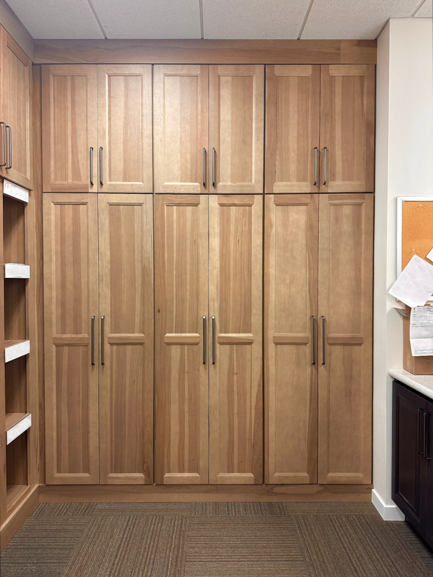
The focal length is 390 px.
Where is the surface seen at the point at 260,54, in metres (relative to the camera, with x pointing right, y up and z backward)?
(0.27, 1.44, -2.43)

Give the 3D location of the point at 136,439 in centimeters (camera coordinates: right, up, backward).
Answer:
(-50, -95, -248)

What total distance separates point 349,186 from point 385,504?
6.29ft

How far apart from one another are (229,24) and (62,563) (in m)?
3.01

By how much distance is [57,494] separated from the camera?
2492mm

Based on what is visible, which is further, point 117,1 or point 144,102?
point 144,102

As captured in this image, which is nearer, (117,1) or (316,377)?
(117,1)

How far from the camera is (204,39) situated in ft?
7.92

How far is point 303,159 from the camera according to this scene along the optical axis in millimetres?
2463

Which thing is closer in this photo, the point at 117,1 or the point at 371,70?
the point at 117,1

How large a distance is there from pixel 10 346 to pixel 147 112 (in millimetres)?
1598

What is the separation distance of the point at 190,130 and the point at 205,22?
0.58m

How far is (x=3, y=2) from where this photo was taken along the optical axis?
6.75 ft

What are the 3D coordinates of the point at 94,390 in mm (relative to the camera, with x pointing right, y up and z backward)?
(-767, -640, -2479)

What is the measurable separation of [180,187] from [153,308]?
2.54 ft

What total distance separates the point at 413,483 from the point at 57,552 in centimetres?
188

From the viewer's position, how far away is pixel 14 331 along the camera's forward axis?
7.97 ft

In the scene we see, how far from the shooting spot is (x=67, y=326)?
2477 millimetres

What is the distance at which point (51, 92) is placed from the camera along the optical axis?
2.44 m

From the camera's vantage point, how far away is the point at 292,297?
2488 mm

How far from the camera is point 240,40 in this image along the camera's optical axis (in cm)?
241
